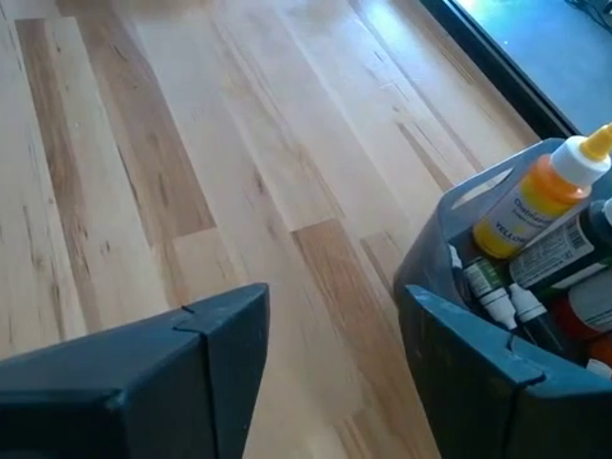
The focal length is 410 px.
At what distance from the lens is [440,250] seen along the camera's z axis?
0.225m

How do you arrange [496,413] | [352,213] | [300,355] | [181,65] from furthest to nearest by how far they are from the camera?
[181,65]
[352,213]
[300,355]
[496,413]

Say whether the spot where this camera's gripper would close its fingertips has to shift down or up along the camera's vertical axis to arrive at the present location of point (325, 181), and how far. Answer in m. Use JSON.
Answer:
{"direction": "up", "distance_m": 0.054}

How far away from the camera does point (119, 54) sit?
327 mm

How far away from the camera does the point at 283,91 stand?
0.348 m

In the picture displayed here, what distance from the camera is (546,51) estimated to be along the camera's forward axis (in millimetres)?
2165

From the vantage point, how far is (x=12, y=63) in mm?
299

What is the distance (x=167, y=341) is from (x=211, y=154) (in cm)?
25.1

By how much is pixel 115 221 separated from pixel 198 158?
0.238ft

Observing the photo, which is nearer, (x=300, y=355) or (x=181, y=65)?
(x=300, y=355)

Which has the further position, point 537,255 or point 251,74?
point 251,74

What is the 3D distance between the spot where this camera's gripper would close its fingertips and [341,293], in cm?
15.8

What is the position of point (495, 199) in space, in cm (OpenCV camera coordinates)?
(12.7, -2.0, 27.9)

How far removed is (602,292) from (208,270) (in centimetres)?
23.9

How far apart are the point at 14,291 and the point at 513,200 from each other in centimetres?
29.9

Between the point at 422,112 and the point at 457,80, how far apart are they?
0.072m

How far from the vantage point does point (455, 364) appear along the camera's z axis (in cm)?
7.6

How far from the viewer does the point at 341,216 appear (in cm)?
29.7

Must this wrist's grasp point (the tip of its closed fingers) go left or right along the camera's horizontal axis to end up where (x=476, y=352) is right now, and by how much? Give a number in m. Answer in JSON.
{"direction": "right", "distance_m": 0.019}

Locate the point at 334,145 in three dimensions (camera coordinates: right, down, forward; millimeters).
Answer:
(23, -66, 330)

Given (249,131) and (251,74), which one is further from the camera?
(251,74)

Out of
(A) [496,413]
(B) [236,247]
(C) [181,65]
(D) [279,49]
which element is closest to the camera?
(A) [496,413]

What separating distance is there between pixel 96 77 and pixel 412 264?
269mm

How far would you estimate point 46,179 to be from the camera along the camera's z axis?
0.848 ft

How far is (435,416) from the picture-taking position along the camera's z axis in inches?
3.38

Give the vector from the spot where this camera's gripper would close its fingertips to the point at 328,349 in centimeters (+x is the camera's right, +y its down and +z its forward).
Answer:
(0.4, 5.3, 13.5)

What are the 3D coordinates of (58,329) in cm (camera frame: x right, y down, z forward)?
(-13.1, 5.3, 21.6)
